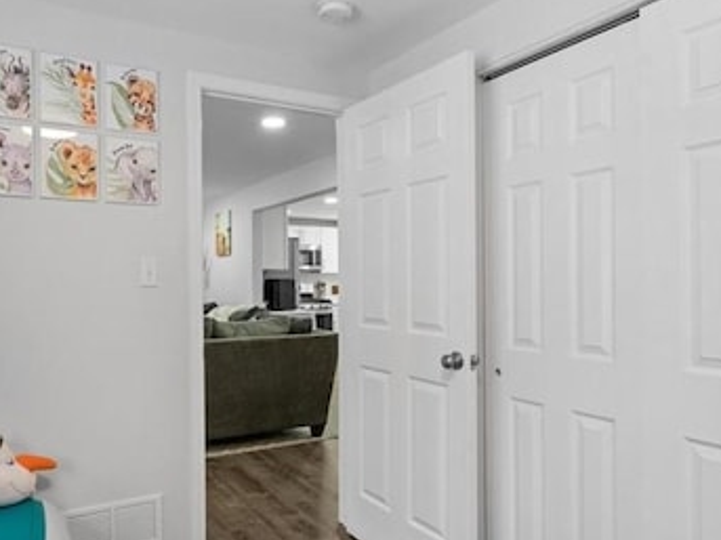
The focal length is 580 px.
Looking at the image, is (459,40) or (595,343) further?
(459,40)

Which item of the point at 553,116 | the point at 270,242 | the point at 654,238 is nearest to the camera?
the point at 654,238

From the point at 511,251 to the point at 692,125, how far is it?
0.71 meters

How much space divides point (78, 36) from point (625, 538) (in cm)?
254

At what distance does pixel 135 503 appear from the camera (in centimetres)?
219

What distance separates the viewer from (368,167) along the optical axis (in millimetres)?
2652

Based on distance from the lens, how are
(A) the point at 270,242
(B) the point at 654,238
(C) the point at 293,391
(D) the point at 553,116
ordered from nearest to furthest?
(B) the point at 654,238
(D) the point at 553,116
(C) the point at 293,391
(A) the point at 270,242

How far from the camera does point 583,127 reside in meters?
2.03

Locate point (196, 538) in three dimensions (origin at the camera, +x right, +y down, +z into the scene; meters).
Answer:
(-0.69, 1.13, 2.34)

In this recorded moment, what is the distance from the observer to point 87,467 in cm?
209

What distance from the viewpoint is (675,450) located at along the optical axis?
5.76 feet

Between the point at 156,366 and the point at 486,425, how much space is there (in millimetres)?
1331

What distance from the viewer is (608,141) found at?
195 cm

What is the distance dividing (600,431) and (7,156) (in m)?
2.23

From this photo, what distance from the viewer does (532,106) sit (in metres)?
2.20

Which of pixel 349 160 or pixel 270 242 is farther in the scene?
pixel 270 242

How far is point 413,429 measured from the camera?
2.41 m

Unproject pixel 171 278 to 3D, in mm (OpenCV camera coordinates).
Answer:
(-792, 35, 2319)

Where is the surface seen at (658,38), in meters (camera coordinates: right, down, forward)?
(0.81, -0.64, 1.80)

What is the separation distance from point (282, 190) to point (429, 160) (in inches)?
165

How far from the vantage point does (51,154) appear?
2056 mm

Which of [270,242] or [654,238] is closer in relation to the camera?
[654,238]

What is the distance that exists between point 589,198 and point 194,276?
1.48 metres
